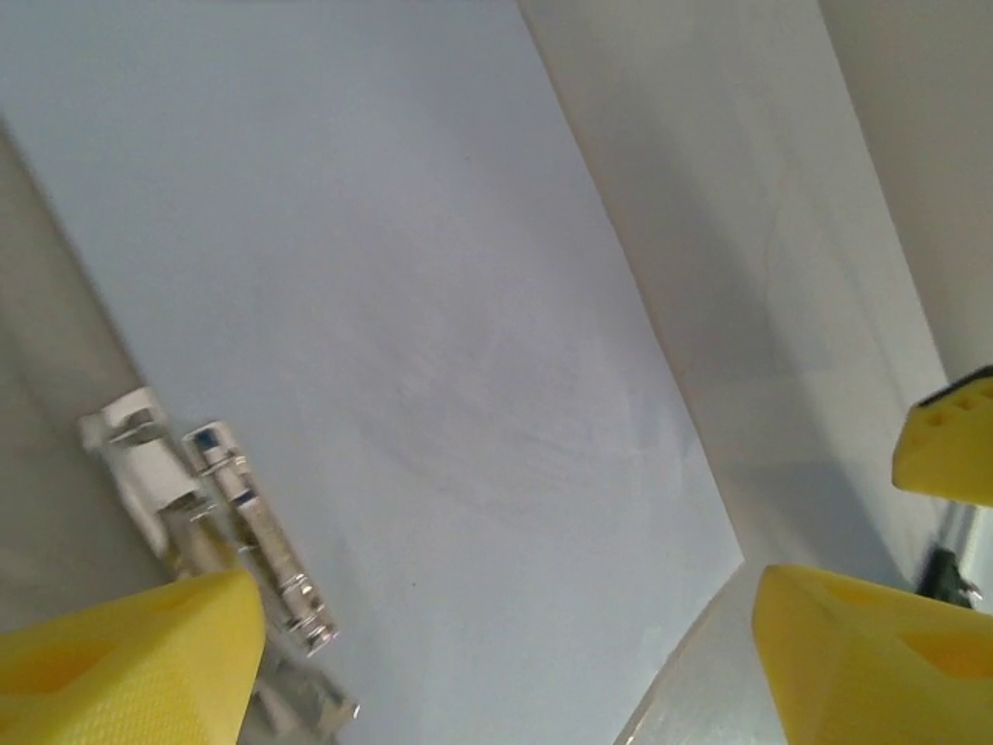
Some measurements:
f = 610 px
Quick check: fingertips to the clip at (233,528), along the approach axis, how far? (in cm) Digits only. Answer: 6.2
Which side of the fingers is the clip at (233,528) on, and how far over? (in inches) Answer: left: 2.9
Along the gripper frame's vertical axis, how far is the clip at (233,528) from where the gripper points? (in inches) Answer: down: 1.6
